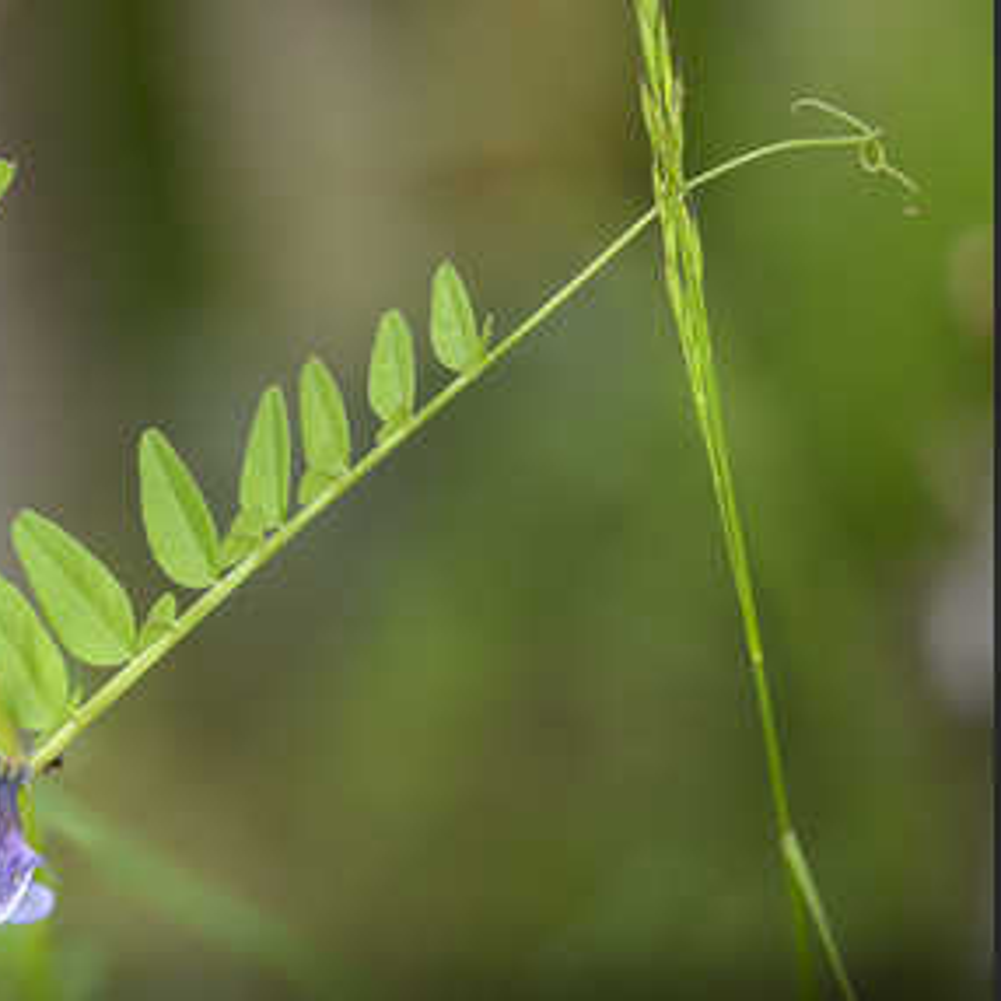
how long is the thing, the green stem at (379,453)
4.2 inches
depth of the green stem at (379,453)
10.5 inches
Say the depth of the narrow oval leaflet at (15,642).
10.6 inches
